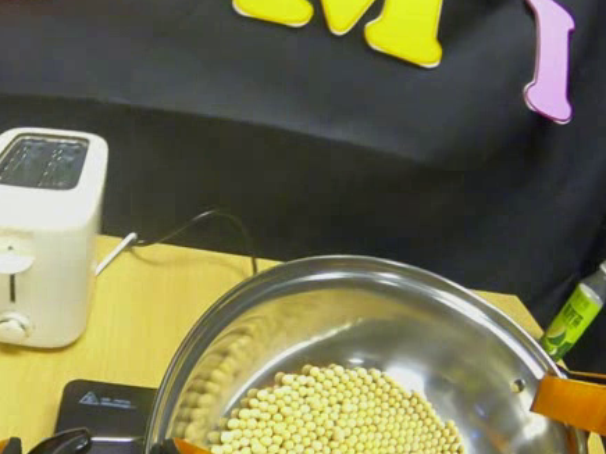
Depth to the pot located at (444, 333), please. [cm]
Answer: 29.3cm.
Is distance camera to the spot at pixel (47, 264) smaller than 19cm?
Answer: No.
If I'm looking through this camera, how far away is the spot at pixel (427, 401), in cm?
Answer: 27.7cm.
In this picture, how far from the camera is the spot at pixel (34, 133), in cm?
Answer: 38.9cm.
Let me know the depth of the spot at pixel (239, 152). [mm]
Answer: 594mm.
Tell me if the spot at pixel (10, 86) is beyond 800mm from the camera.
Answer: No.
